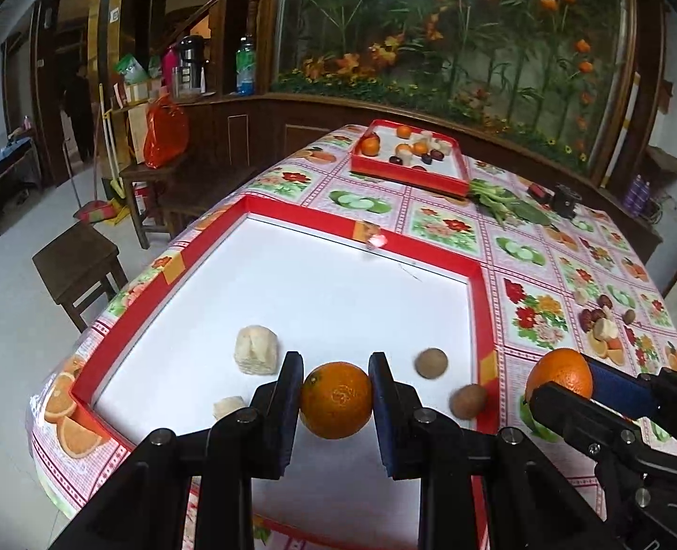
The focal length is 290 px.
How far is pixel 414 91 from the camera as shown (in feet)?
3.237

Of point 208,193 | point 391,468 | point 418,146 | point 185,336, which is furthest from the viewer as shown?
point 208,193

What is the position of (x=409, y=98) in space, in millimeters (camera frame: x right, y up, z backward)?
(287, 716, -999)

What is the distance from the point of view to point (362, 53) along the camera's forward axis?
2.947ft

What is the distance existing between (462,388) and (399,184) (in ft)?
1.019

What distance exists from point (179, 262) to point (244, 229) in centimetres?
8.1

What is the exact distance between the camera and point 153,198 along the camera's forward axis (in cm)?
121.3

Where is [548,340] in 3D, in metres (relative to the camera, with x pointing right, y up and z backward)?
(0.189, -0.057, -0.208)

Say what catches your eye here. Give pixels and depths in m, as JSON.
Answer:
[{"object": "pale peeled chunk", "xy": [256, 350], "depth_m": 0.145}, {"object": "flowered tablecloth", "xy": [438, 227], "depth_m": 0.319}]

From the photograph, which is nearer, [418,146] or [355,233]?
[355,233]

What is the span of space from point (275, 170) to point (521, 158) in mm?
1064

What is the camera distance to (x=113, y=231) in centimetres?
129.0

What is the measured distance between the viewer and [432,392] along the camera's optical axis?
0.538 feet

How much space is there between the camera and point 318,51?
0.942m

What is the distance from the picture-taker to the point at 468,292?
23.8cm

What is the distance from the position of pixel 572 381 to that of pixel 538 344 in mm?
137

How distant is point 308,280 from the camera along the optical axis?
0.223m

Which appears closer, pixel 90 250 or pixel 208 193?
pixel 90 250
